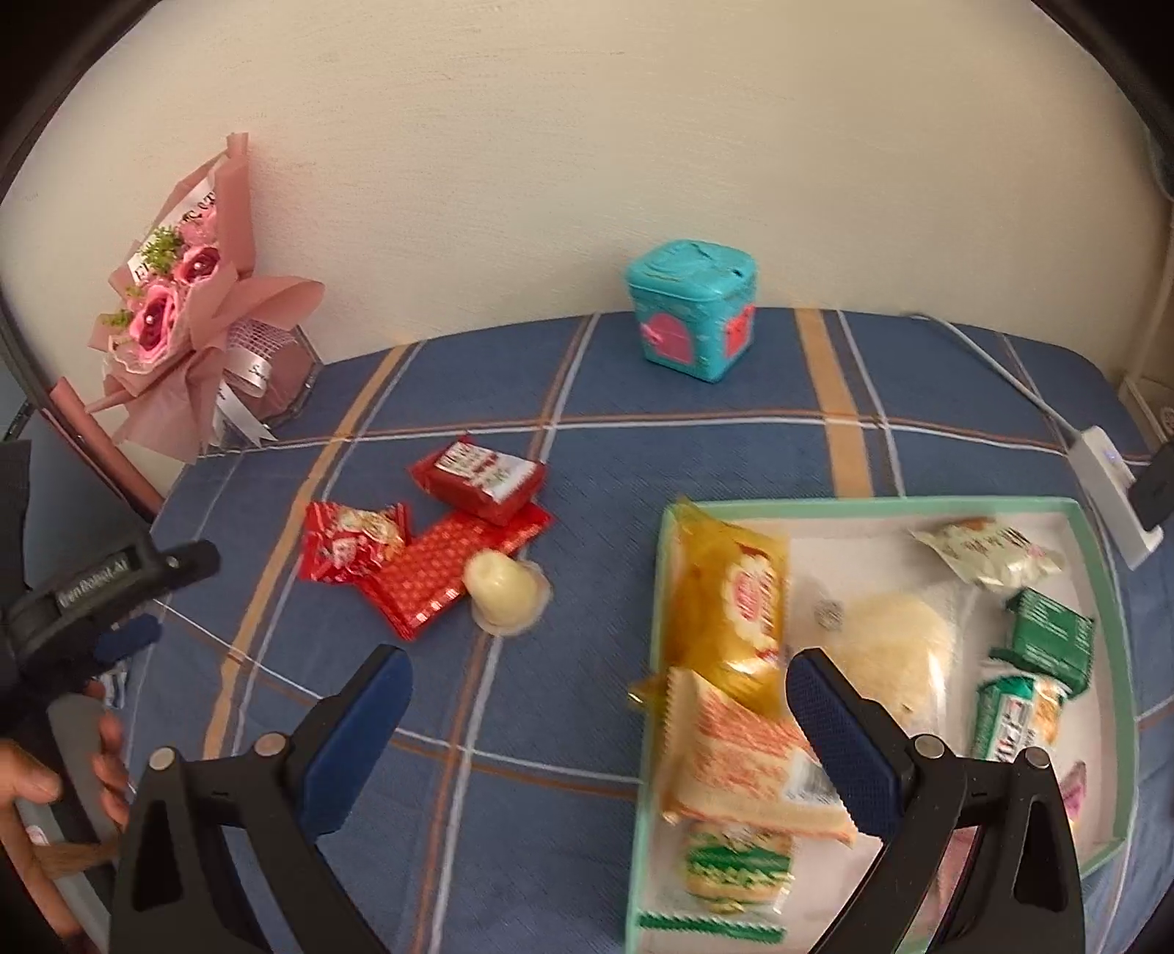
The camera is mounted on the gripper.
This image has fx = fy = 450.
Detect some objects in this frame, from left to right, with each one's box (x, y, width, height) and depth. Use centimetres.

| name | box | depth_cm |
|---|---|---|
| red snack package | [299, 501, 110, 82] | 25.4 |
| red snack package | [356, 503, 197, 138] | 25.3 |
| red snack package | [409, 434, 138, 92] | 26.5 |
| teal plastic container | [626, 240, 130, 142] | 26.6 |
| beige candy wrapper | [661, 668, 195, 176] | 13.7 |
| yellow snack package | [661, 500, 127, 219] | 17.0 |

